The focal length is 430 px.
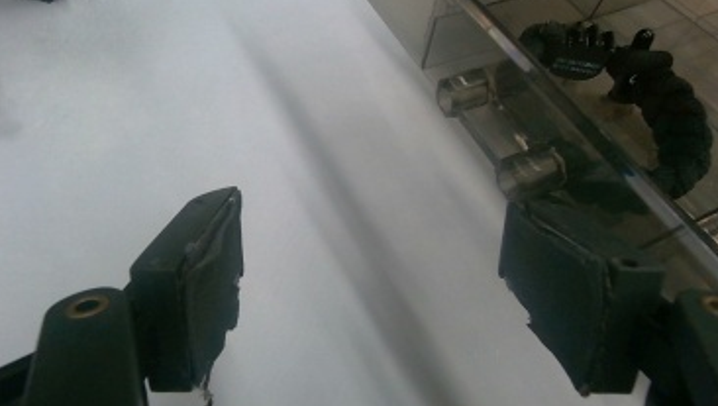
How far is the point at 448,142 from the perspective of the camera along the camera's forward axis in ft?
0.672

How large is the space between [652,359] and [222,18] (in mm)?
243

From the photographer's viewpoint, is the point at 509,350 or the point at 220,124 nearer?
the point at 509,350

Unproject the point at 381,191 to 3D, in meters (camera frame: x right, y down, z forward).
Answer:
(0.010, -0.005, 0.187)

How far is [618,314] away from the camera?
0.229ft

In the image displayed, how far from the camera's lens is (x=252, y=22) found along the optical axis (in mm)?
235

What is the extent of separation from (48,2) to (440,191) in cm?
24.0

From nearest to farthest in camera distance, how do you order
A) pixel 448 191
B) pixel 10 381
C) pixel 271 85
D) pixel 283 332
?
pixel 10 381
pixel 283 332
pixel 448 191
pixel 271 85

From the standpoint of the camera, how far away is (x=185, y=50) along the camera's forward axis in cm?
21.9

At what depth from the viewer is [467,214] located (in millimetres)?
185

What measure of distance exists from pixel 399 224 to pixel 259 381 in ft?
0.262

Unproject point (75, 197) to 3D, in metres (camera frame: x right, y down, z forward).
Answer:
(-0.117, -0.002, 0.169)

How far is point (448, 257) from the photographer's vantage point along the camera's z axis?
0.571 ft

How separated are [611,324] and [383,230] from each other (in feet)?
0.365

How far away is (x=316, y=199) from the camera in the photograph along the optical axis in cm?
18.1

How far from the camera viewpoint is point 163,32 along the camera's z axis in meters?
0.224

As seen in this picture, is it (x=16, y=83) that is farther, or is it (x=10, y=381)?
(x=16, y=83)

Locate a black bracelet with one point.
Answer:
(673, 120)
